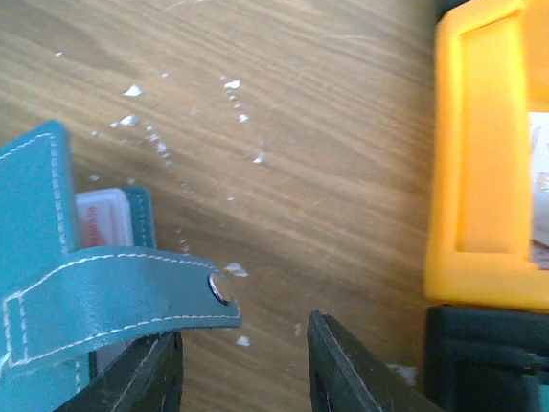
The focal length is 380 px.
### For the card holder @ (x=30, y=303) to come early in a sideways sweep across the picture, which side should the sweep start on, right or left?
left

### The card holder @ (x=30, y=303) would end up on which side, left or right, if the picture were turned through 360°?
left

